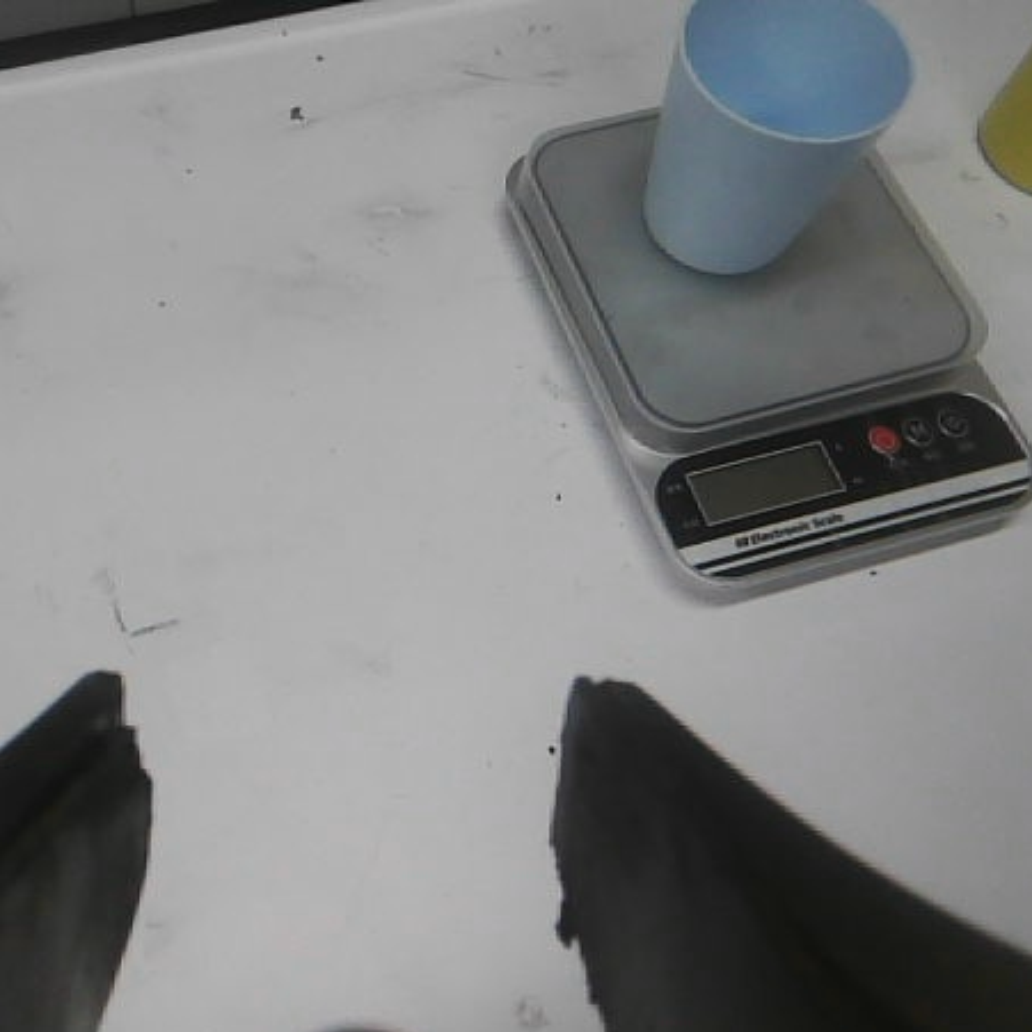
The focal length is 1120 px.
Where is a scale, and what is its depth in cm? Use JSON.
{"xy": [808, 422], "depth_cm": 41.3}
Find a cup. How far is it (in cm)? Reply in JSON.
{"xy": [783, 85], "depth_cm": 40.0}
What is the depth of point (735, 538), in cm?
39.4
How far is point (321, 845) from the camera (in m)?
0.362
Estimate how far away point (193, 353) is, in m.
0.444
